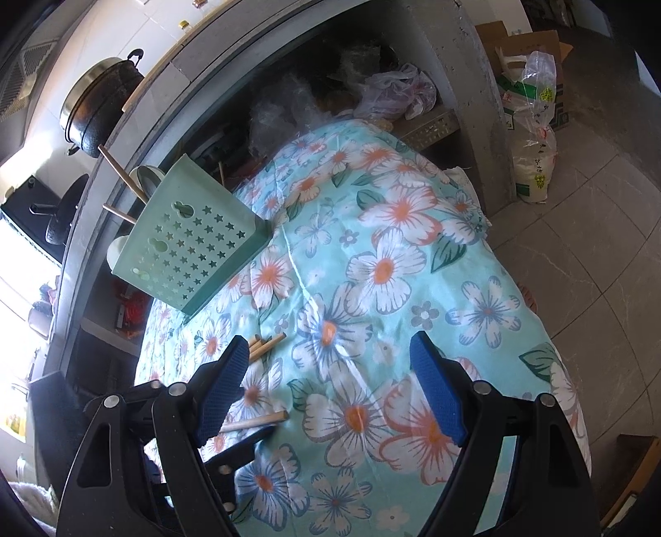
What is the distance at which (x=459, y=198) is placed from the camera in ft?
1.347

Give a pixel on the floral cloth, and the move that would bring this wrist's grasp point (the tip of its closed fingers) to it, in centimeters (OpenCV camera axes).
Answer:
[393,269], offset (4.6, -3.9, 4.9)

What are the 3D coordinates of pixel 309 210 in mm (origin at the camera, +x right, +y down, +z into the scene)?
(-19, -68, 269)

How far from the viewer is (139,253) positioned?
0.249 m

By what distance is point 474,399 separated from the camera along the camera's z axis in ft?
0.216

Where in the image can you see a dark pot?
(99, 108)

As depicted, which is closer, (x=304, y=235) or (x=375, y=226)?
(x=375, y=226)

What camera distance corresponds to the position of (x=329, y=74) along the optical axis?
0.555m

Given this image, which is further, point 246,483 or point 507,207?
point 507,207

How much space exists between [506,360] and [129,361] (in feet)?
4.579

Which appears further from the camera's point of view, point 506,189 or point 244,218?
point 506,189

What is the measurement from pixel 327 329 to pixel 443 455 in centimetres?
11.7

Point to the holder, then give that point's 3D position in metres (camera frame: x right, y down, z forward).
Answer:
(186, 248), at (-0.166, -0.029, 0.267)

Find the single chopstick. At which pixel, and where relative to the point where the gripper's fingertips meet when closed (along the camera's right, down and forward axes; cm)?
[256,421], offset (-5.4, 7.6, 3.4)

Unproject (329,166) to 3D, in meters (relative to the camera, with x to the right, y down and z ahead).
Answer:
(0.003, -0.133, 0.298)

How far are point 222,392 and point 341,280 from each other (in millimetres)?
132

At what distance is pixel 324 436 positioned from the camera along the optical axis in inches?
5.42

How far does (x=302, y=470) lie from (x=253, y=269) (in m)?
0.202

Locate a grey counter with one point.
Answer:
[234,60]

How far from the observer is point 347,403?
145mm

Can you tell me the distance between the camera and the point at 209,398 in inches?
2.86

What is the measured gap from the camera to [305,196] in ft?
0.922
